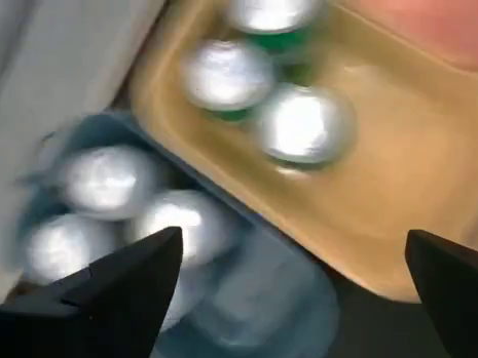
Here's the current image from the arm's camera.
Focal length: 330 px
In gripper-forward terms, how far away is the silver-topped soda can located at (228, 70) from the tips? I need it in centimetres. Reply in plain English.
Still 15.5 cm.
I'm trying to aim at the silver-topped soda can located at (228, 70) — tell me the sideways and up/down shift. I need it in centimetres. Reply in plain English.
Shift 3.7 cm to the left and 5.3 cm up.
